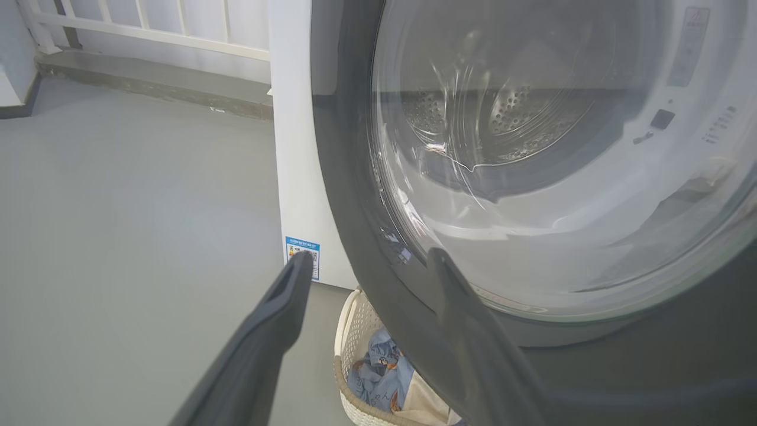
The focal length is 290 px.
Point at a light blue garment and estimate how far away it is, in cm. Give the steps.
Pixel: (379, 376)
Edges: (363, 357), (408, 387)
Size in pixels = √((408 − 363)² + (387 − 357)²) = 54 px
Actual size ≈ 8.6 cm
Distance = focal length × actual size ÷ size in pixels = 290 × 8.6 ÷ 54 = 46.2 cm
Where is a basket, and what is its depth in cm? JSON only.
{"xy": [353, 317], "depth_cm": 43.7}
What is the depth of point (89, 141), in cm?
84.5
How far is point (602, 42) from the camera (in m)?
0.318
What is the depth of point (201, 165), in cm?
84.4
